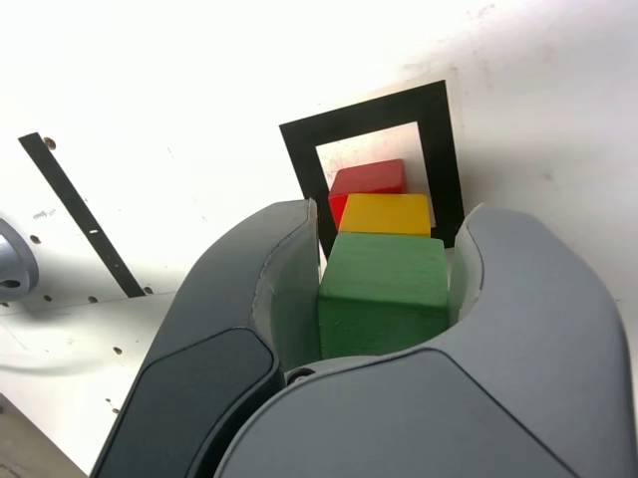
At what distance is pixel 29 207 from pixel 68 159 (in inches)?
2.70

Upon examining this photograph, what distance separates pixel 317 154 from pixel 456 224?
0.325 feet

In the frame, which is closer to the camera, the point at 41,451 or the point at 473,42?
the point at 473,42

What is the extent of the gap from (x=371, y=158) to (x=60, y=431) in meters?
0.554

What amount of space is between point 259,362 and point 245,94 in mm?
197

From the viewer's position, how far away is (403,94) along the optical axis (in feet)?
0.702

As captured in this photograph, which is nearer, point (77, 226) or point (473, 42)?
point (473, 42)

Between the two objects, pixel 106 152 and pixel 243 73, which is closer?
pixel 243 73

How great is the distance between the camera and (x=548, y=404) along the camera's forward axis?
0.053 metres

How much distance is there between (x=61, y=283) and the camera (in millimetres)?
352

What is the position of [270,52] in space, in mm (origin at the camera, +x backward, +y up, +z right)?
(-215, 104, -25)

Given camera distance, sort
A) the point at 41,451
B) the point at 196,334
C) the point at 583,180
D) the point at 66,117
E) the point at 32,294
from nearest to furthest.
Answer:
the point at 196,334 → the point at 583,180 → the point at 66,117 → the point at 32,294 → the point at 41,451

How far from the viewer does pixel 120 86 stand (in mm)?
241

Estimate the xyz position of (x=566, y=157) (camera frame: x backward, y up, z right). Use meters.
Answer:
(-0.215, 0.046, 0.140)

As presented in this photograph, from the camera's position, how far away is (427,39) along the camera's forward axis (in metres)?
0.198

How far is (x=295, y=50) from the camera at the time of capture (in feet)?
0.695

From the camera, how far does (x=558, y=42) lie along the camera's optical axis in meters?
0.188

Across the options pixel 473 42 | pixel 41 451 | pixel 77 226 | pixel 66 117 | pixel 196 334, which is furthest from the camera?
pixel 41 451

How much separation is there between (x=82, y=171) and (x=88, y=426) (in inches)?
14.79

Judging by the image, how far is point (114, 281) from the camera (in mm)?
337

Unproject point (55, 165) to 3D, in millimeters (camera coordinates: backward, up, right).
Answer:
(-283, 54, -191)

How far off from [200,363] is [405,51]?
0.192 meters

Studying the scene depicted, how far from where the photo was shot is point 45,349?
16.29 inches
